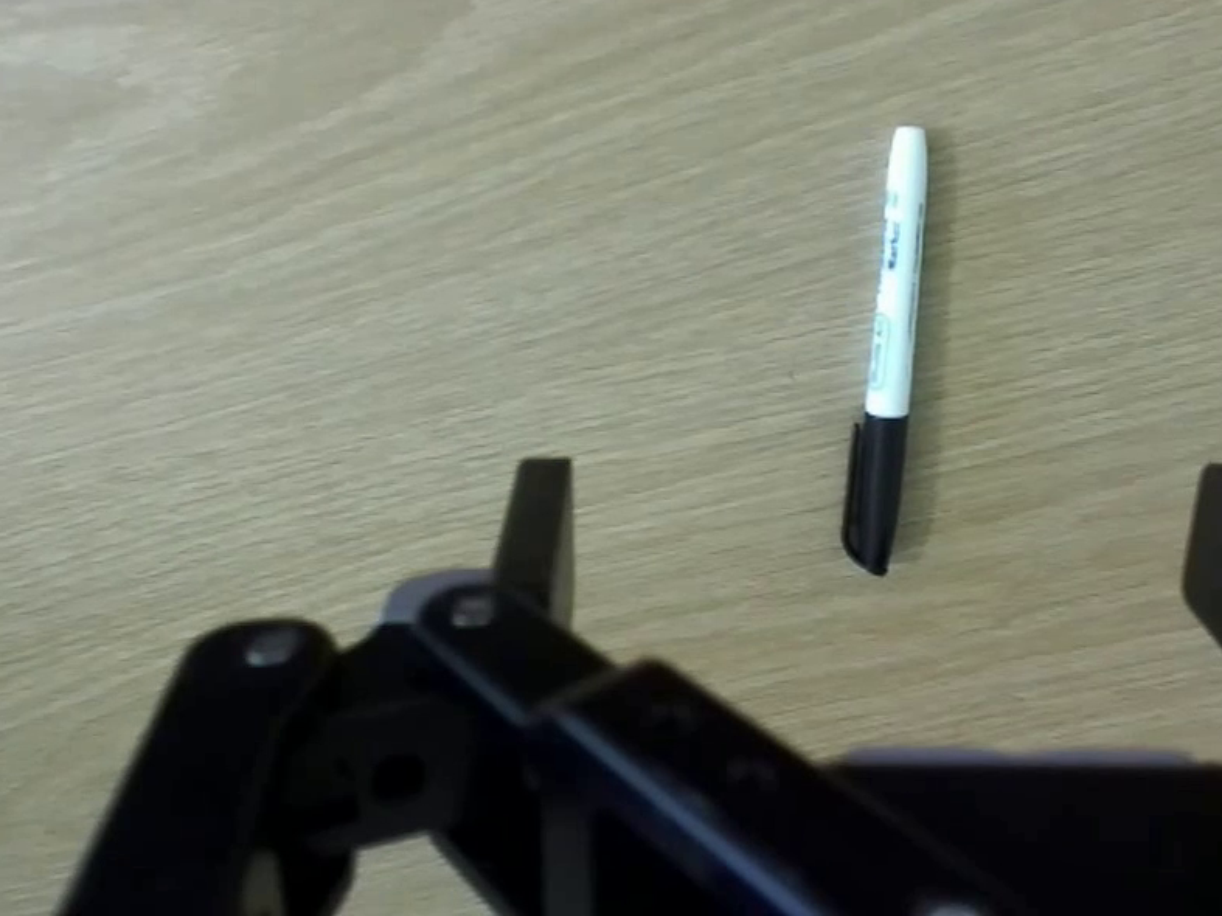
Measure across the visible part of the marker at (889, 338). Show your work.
Real size ≈ 13.7 cm
Opposite edges: (865, 569), (911, 127)
Size in pixels = sqrt((911 - 865)^2 + (569 - 127)^2) = 444 px
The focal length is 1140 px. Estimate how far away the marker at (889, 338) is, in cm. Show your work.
Depth = focal length * real size / size in pixels = 1140 * 13.7 / 444 = 35.2 cm
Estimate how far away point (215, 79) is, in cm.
32.9
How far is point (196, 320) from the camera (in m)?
0.347
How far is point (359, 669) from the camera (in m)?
0.113
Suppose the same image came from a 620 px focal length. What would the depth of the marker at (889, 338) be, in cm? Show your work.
Depth = focal length * real size / size in pixels = 620 * 13.7 / 444 = 19.1 cm
